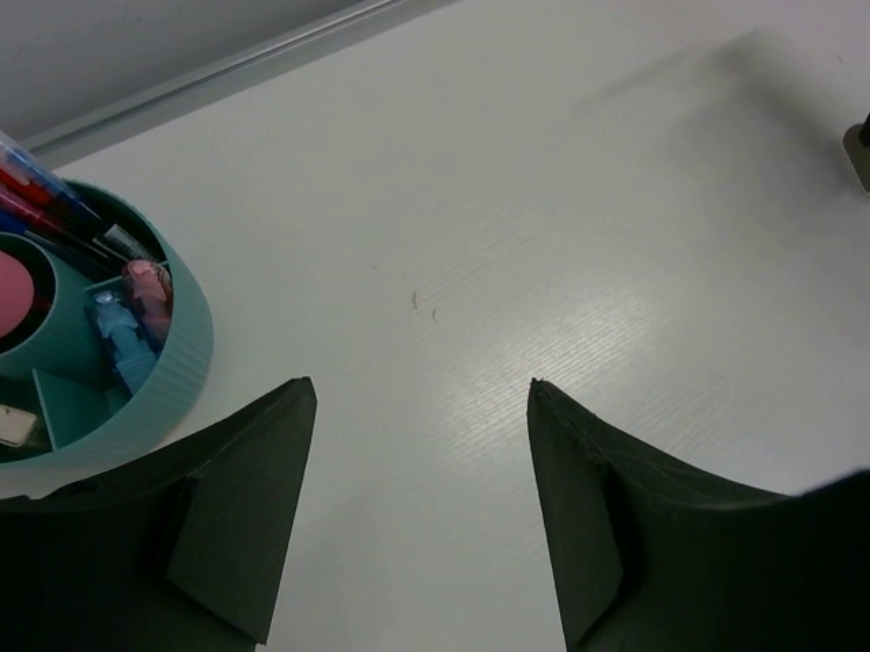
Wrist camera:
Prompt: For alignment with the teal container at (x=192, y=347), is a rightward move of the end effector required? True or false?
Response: False.

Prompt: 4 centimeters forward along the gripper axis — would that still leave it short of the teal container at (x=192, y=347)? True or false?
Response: True.

